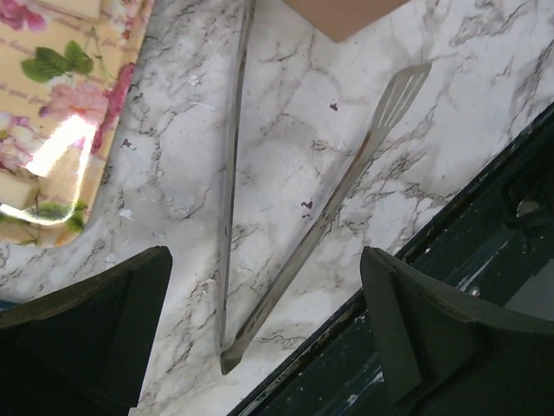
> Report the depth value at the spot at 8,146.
19.9 centimeters
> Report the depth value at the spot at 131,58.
20.2 centimeters
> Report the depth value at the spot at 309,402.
30.4 centimeters
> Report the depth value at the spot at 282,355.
28.7 centimeters
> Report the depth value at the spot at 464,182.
31.6 centimeters
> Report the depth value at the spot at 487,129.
31.4 centimeters
